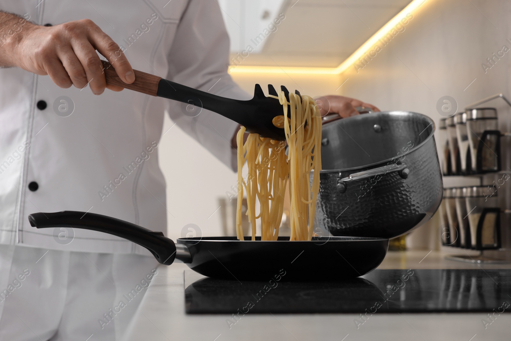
End to end, the cooked spaghetti spans about 18.4 cm.
The physical width of the cooked spaghetti comes out to 10.4 cm.
For the black metal pot, the width is 18.3 cm.
